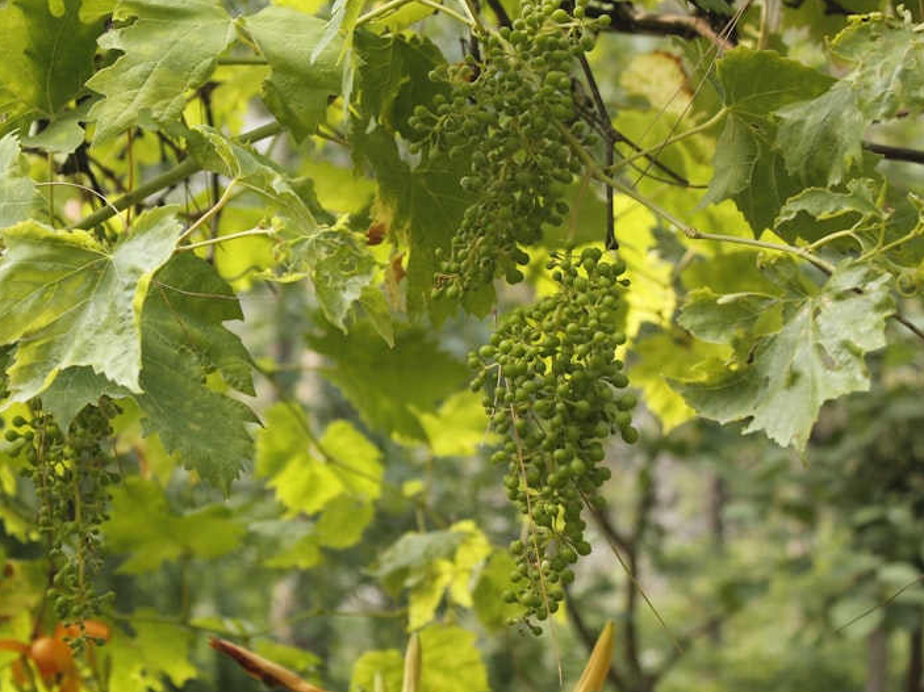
Q: Quick question, how long is the hanging grape bunch at pixel 556,415?
[1] 17.3 cm [2] 8.7 cm
A: 1
Q: the hanging grape bunch at pixel 556,415 how wide
[1] 10.7 cm [2] 7.1 cm [3] 16.0 cm
A: 2
Q: Please report the distance between the lens and the hanging grape bunch at pixel 556,415.
[1] 163.4 cm [2] 83.9 cm
A: 2
